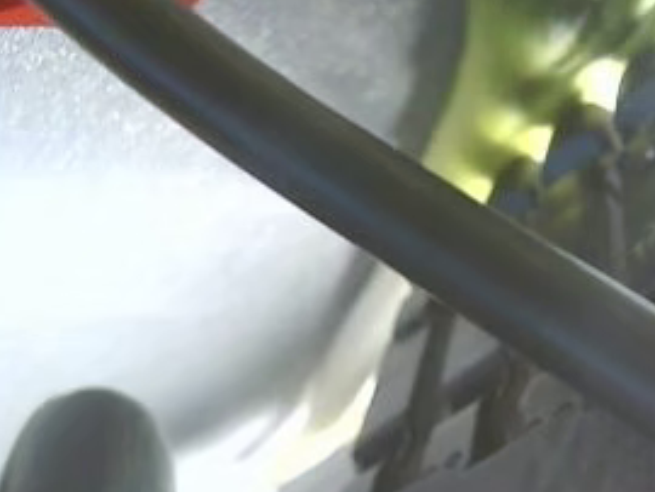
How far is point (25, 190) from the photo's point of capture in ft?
0.506

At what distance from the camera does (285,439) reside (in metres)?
0.445

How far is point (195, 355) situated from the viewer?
0.269 m

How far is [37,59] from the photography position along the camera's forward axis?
0.421ft

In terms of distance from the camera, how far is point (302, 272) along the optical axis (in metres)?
0.247

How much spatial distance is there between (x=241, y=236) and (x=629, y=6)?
0.361ft

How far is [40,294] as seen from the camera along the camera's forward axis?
19.0 centimetres

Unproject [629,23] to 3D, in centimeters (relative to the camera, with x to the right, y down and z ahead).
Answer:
(5.6, -4.1, 14.5)

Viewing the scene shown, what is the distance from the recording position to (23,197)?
0.514 feet

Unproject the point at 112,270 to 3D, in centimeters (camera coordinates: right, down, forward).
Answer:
(-5.1, 0.6, 19.5)

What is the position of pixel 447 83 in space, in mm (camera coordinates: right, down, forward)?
(27, -37, 180)

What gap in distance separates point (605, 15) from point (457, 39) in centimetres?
3.6

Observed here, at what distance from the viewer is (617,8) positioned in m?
0.142

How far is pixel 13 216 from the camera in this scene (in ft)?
0.524
